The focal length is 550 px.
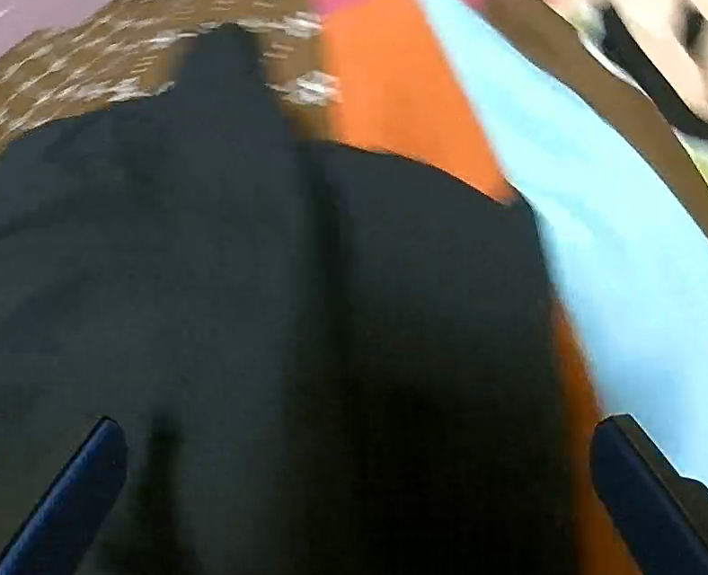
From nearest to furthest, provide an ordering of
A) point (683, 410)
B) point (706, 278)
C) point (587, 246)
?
point (683, 410) < point (706, 278) < point (587, 246)

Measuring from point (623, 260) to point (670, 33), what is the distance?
0.23 meters

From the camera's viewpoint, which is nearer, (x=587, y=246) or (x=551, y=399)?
(x=551, y=399)

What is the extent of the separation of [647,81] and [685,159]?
0.11 m

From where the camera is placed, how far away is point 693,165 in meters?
0.20

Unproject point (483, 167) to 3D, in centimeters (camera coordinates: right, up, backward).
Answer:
(5.5, 5.1, -22.6)

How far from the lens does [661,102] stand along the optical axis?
0.901ft

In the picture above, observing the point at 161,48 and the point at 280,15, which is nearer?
the point at 280,15

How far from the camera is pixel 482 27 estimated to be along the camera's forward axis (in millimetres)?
301

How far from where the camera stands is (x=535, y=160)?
223mm

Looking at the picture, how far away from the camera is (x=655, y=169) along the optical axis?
0.656 ft

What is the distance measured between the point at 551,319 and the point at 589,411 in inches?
1.37

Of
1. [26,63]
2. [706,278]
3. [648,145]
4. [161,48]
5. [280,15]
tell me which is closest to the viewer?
[706,278]

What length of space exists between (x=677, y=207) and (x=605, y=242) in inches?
1.36

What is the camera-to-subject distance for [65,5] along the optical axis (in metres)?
1.01

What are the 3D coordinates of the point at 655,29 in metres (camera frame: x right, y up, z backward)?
(0.205, 0.173, -0.303)

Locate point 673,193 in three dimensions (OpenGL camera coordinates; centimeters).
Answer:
(12.5, 3.5, -18.7)

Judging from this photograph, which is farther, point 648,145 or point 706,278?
point 648,145

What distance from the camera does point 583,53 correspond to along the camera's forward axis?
0.27 metres

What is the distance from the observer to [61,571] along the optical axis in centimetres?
7.6

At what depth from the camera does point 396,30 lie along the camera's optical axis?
12.46 inches

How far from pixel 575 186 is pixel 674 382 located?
3.76 inches

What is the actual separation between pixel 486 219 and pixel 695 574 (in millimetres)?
143
